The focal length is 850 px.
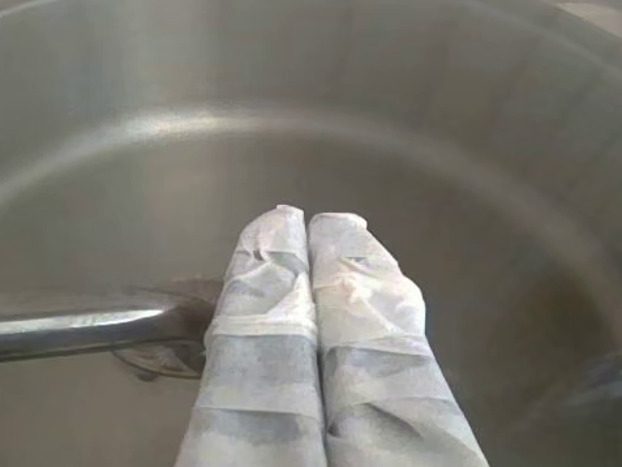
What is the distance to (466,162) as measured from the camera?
0.890ft

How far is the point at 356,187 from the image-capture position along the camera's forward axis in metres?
0.285

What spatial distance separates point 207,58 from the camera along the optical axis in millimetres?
283

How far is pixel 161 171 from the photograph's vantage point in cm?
28.3

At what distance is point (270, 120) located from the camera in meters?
0.288

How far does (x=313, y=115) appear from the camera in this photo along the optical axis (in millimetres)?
287

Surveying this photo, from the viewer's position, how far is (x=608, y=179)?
0.790 ft

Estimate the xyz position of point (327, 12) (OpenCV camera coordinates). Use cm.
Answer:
(0.4, -7.2, 28.5)

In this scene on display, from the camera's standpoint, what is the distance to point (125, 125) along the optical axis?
0.913ft

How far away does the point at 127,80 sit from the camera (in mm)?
276
